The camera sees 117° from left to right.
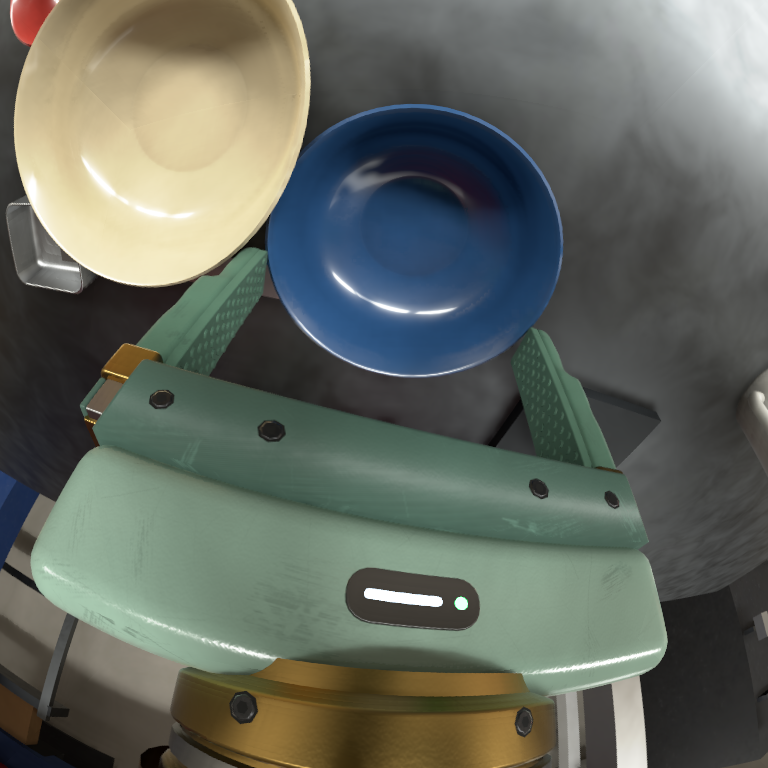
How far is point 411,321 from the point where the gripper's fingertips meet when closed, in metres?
0.039

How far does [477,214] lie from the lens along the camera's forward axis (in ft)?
0.515

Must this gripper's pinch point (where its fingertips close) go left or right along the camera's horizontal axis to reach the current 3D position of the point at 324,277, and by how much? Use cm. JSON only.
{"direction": "left", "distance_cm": 3.4}

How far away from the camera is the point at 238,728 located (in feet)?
0.085

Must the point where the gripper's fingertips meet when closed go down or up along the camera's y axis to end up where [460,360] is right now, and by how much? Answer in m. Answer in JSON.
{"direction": "down", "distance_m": 0.020}

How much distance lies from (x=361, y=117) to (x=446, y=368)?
4.38 inches

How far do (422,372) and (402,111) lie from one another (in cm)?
11.1

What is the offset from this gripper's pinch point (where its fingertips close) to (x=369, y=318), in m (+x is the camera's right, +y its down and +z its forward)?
(-0.013, -0.001, 0.035)

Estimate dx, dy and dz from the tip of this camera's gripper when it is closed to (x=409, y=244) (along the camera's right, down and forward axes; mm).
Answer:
(6, -36, 23)

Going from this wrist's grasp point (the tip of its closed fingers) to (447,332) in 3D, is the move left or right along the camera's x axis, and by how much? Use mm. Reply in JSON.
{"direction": "right", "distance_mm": 25}

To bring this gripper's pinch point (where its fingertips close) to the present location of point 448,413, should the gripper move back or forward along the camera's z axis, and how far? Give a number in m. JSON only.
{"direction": "forward", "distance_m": 0.105}

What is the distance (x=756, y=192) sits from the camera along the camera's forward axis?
122 mm

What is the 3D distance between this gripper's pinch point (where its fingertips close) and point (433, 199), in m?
0.056

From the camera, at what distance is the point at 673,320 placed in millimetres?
189

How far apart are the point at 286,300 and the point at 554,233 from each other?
110mm

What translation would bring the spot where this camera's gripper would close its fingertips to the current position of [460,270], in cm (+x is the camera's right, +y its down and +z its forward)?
(3.2, -2.5, 2.7)

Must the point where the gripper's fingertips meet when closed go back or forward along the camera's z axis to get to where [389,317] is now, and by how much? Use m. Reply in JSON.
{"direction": "forward", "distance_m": 0.038}

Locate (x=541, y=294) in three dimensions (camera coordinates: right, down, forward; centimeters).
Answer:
(6.5, -3.7, 14.2)

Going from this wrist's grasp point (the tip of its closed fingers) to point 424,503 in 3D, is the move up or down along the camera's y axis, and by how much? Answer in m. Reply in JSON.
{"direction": "down", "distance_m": 0.050}

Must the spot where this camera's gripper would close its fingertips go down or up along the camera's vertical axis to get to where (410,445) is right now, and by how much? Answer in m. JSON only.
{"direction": "down", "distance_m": 0.042}
